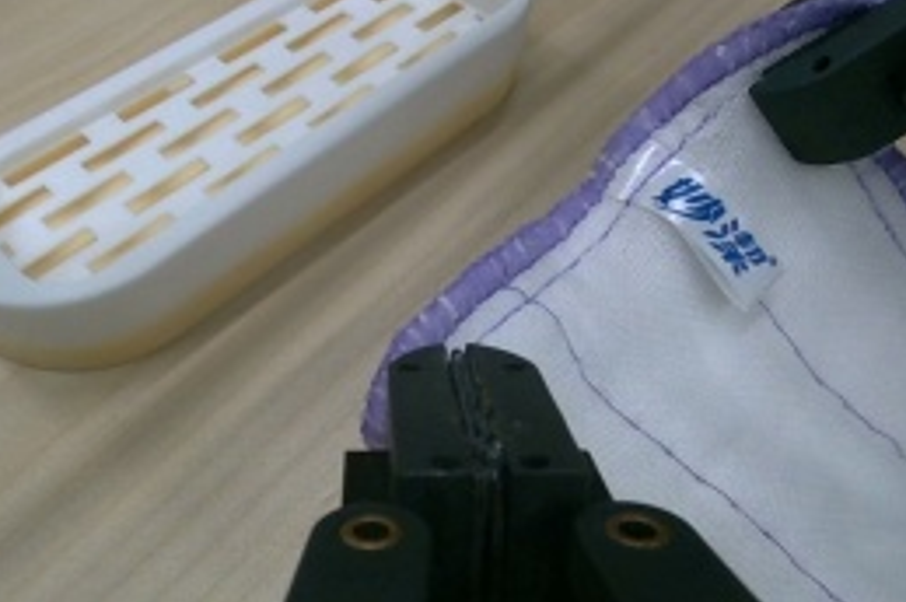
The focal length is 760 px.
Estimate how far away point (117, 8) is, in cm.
23.0
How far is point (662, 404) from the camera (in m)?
0.12
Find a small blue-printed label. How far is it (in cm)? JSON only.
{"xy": [711, 222], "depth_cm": 12.0}
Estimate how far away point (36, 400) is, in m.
0.16
